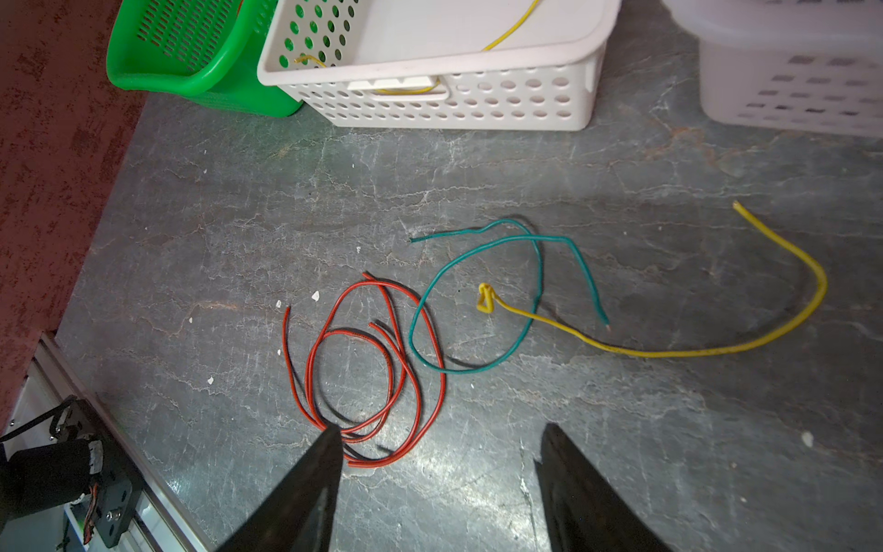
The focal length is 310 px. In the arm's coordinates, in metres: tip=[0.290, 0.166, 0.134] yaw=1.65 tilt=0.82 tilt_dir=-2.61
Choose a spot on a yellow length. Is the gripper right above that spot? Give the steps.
Yellow length: pixel (489, 296)
Spot straight below the gripper: (516, 401)
Error right in the picture: about -0.015 m
Error up in the picture: about 0.065 m
Picture right, in the arm's axes = (cos(yaw), sin(yaw)) = (cos(1.65), sin(1.65)) = (-0.079, 0.997)
Picture up, in the arm's axes = (-sin(yaw), cos(yaw)) = (-0.997, -0.079)
Move = error right * picture right + error up * picture up = -0.015 * (-0.079, 0.997) + 0.065 * (-0.997, -0.079) = (-0.064, -0.020) m
Goal = tip + move = (0.290, 0.166) + (-0.064, -0.020) = (0.226, 0.146) m
Length of the move = sqrt((-0.064)^2 + (-0.020)^2) = 0.067 m
Lined up (within 0.02 m)? 0.067 >= 0.02, so no
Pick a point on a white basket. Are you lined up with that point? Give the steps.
White basket: pixel (400, 44)
Spot straight below the gripper: (516, 401)
Error right in the picture: about -0.090 m
Error up in the picture: about 0.294 m
Picture right, in the arm's axes = (cos(yaw), sin(yaw)) = (cos(1.65), sin(1.65)) = (-0.079, 0.997)
Picture up, in the arm's axes = (-sin(yaw), cos(yaw)) = (-0.997, -0.079)
Move = error right * picture right + error up * picture up = -0.090 * (-0.079, 0.997) + 0.294 * (-0.997, -0.079) = (-0.286, -0.113) m
Goal = tip + move = (0.290, 0.166) + (-0.286, -0.113) = (0.004, 0.053) m
Length of the move = sqrt((-0.286)^2 + (-0.113)^2) = 0.308 m
Lined up (within 0.02 m)? 0.308 >= 0.02, so no
